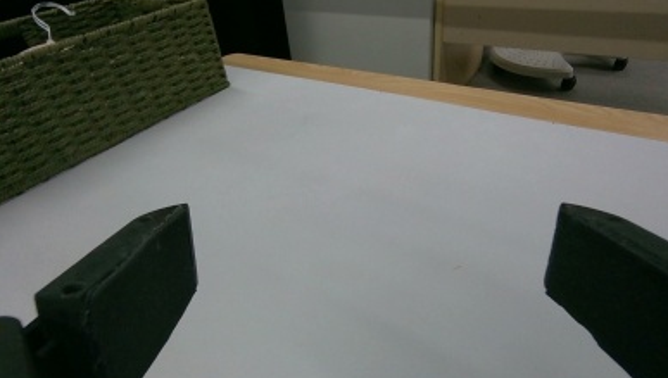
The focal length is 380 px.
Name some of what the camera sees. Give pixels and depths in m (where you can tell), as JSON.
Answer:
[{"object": "basket", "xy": [81, 90], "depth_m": 0.403}, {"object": "hanger hook", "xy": [40, 6]}]

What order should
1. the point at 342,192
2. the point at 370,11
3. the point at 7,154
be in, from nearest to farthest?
the point at 342,192 < the point at 7,154 < the point at 370,11

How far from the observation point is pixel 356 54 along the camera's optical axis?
65.74 inches

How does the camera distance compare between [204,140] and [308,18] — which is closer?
[204,140]

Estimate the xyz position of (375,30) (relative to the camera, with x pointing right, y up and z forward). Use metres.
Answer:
(0.172, 0.655, 1.550)

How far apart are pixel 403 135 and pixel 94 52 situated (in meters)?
0.341

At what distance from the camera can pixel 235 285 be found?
260 millimetres

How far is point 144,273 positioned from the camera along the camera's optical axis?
0.237 feet

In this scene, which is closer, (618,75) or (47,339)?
(47,339)

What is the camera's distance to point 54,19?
56.9 cm

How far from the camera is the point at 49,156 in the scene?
0.394 m

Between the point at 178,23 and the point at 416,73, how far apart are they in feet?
4.082

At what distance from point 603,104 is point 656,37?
19.09 inches

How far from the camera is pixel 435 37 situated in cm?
144.4

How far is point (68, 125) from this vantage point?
40.1 centimetres

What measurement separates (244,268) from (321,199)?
0.294 feet

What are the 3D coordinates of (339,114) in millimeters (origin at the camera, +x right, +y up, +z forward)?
(6, 87, 443)

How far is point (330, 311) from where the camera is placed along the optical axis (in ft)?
0.769
